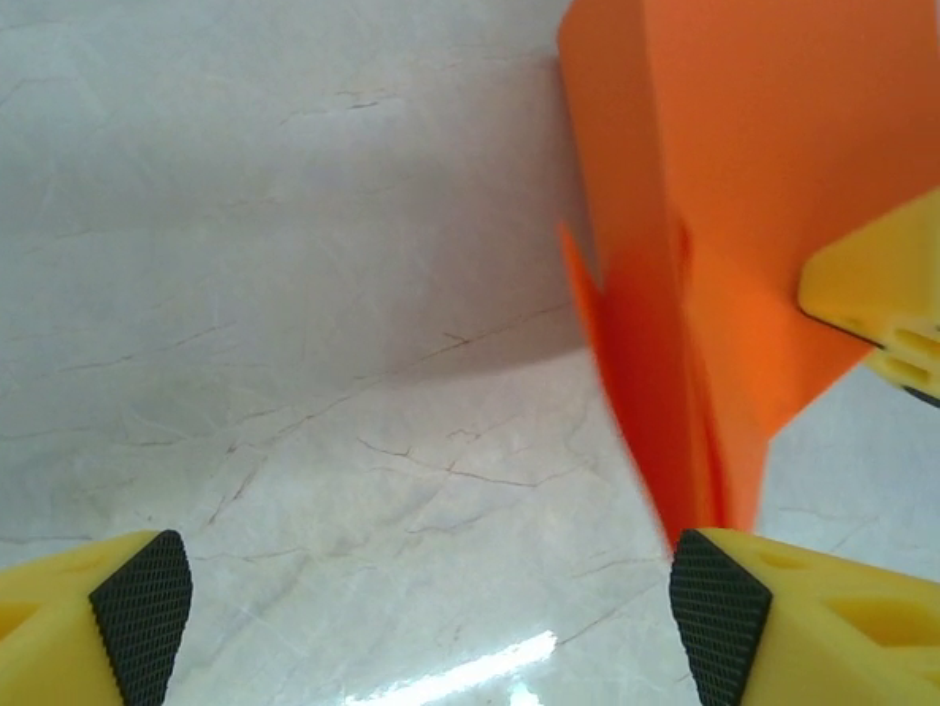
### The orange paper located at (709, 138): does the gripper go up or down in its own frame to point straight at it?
For pointing at the orange paper located at (709, 138), the required vertical shift in the gripper's frame is up.

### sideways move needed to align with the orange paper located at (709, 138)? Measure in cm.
The lateral shift required before the jaws line up with the orange paper located at (709, 138) is 7.9 cm to the right.

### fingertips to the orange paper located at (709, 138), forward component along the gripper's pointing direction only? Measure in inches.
The along-axis distance from the fingertips to the orange paper located at (709, 138) works out to 4.3 in.

